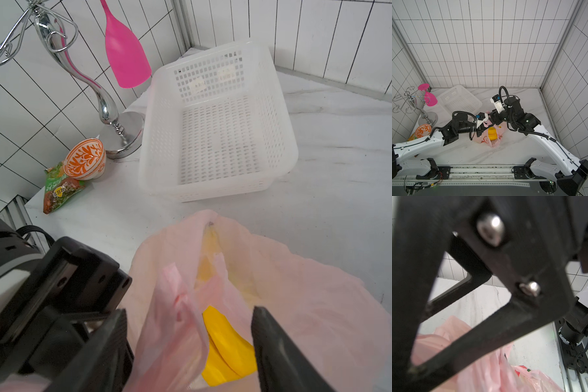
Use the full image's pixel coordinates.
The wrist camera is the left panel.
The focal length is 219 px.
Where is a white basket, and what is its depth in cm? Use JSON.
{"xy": [218, 135], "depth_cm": 52.9}
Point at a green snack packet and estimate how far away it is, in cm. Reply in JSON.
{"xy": [61, 190], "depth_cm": 54.2}
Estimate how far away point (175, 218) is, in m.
0.454
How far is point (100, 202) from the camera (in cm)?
53.3
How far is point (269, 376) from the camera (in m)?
0.077
